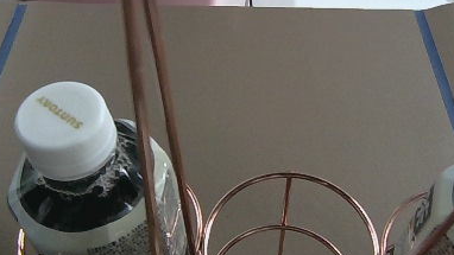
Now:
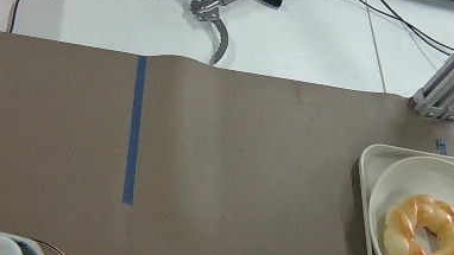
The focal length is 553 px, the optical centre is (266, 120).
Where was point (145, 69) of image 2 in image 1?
[426, 21]
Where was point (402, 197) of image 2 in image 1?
out of view
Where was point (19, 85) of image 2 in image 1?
[305, 54]
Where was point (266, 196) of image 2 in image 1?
out of view
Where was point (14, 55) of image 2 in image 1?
[289, 26]
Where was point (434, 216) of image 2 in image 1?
out of view
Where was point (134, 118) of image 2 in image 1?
[436, 70]
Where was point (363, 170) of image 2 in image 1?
out of view
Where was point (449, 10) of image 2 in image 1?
out of view
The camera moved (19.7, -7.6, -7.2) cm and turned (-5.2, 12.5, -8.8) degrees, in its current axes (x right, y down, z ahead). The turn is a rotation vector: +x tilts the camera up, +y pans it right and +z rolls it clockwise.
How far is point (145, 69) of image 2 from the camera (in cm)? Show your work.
Match in image 1: (426, 21)
Lens distortion: small
With the camera's turn undone = (426, 21) rotated by (5.2, -12.5, 8.8) degrees = (320, -10)
Disparity in x = 320 − 145 = 175 px
Pixels from centre = 320 − 266 = 54 px
Depth = (focal length × move right − pixels from centre × move ahead) ÷ disparity = (553 × 19.7 − 54 × (-7.2)) ÷ 175 = (10894.1 − (-388.8)) ÷ 175 = 11282.9 ÷ 175 = 64.5 cm
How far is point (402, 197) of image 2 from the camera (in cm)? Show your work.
Match in image 1: out of view, so can't triangulate
Estimated depth ≈ 64.4 cm
